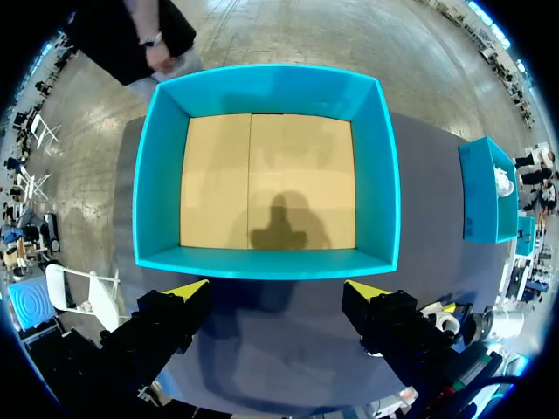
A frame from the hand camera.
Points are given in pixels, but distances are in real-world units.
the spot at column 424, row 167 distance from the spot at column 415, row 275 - 273 mm.
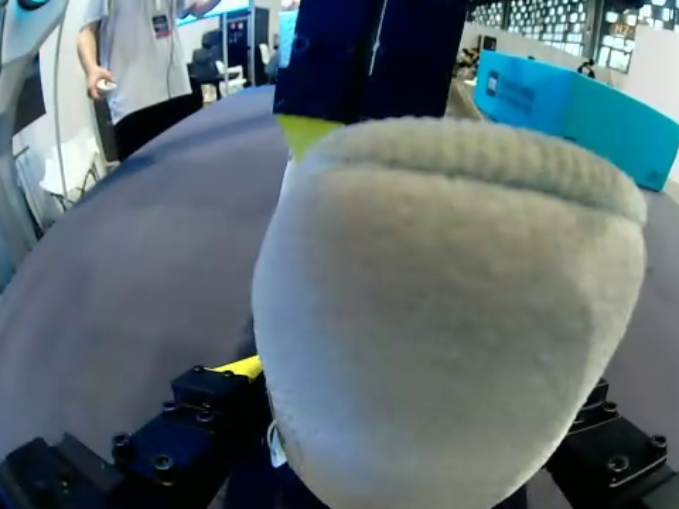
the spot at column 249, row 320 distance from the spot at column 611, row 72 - 6950 mm.
